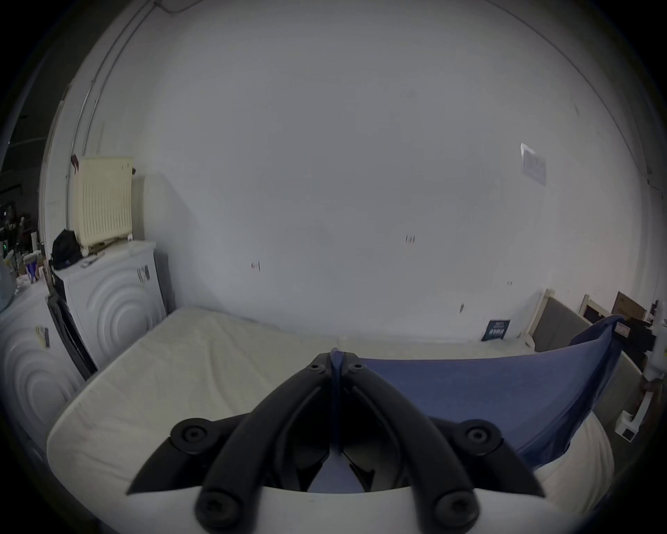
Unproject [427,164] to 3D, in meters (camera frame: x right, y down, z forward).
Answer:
(0.368, -0.407, 0.656)

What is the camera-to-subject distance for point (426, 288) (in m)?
0.80

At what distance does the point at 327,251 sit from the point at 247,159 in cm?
53.3

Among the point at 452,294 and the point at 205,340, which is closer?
the point at 205,340

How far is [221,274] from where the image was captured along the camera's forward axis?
0.88 metres

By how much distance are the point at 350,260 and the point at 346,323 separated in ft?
0.97

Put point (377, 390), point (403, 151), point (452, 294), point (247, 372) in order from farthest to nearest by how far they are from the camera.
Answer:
1. point (452, 294)
2. point (403, 151)
3. point (247, 372)
4. point (377, 390)

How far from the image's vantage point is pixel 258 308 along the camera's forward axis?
35.88 inches

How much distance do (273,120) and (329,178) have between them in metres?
0.36

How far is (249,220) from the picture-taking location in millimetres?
793

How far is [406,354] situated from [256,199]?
906 millimetres

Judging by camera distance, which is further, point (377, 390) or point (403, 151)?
point (403, 151)

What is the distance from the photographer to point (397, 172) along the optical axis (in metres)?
0.68

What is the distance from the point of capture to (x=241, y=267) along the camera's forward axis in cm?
86.0

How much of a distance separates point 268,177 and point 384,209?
0.49 m

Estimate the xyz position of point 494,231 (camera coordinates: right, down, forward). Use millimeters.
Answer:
(724, -163, 694)

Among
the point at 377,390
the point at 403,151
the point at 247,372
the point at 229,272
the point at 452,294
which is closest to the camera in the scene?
the point at 377,390

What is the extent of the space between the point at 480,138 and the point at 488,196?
0.26 m

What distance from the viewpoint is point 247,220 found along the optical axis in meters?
0.79

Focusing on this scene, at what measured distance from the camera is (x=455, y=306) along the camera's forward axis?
81.2 centimetres

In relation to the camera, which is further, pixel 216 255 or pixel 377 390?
pixel 216 255

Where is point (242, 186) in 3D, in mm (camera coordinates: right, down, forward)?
(-394, -350, 752)

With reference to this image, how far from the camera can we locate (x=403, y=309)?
2.750ft
